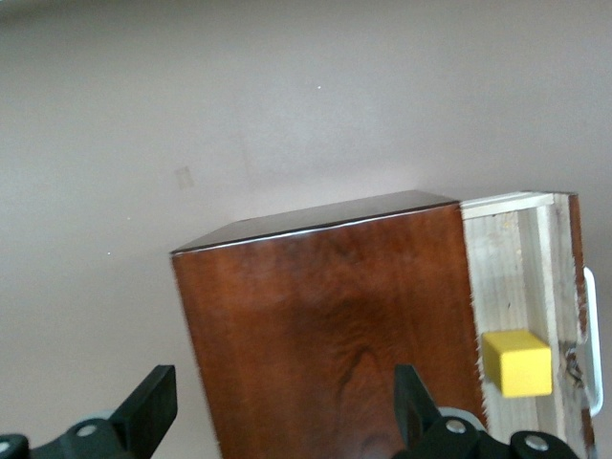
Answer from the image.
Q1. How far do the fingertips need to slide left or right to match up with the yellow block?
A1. 21.5 centimetres to the right.

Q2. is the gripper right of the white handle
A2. No.

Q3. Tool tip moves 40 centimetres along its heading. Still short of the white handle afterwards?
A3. No.

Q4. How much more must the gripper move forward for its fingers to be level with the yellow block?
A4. 19.1 centimetres.

